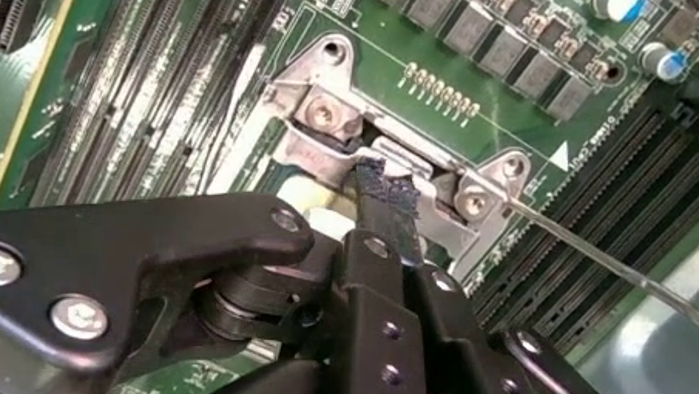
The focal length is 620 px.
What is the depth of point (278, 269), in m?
0.109
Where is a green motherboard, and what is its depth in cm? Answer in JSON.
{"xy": [94, 45], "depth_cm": 13.9}
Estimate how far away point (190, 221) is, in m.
0.098
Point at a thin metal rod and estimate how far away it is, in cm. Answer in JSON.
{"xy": [533, 215], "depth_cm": 15.1}
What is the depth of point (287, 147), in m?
0.150
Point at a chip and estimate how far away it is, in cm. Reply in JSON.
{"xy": [474, 22], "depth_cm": 13.7}
